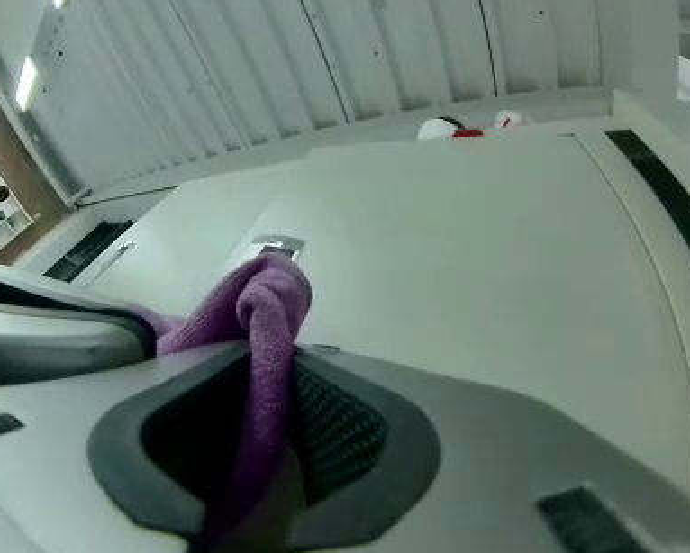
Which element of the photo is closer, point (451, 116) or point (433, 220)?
point (433, 220)

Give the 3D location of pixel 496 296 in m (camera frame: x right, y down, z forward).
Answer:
(0.073, 0.012, 0.132)

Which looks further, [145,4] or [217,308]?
[145,4]

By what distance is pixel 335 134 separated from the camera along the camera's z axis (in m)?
1.241

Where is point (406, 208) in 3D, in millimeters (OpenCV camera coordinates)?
(44, -46, 188)

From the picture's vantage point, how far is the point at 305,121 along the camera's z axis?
1.301 m

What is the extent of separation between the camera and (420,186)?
0.666 feet

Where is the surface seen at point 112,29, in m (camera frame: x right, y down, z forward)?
(-1.520, -1.646, 0.894)

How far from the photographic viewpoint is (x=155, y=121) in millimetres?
1503

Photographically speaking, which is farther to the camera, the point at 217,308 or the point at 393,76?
the point at 393,76

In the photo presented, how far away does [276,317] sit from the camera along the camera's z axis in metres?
0.102

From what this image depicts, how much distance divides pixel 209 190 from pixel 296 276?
1.076 ft

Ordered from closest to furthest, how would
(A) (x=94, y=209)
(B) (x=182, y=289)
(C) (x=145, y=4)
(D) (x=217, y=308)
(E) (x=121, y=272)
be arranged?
(D) (x=217, y=308), (B) (x=182, y=289), (E) (x=121, y=272), (C) (x=145, y=4), (A) (x=94, y=209)

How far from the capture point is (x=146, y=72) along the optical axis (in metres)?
1.172

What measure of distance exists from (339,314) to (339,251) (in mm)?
45

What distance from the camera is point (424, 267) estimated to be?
0.496 ft

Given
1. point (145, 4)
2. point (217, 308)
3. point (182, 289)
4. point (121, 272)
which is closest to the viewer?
point (217, 308)

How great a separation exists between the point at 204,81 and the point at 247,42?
0.427 m

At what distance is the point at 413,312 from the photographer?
0.443ft

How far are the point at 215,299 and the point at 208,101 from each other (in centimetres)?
179.0

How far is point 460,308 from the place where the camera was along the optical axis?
13.2 centimetres

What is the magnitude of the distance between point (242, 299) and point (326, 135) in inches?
53.51

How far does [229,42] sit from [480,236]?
1577mm
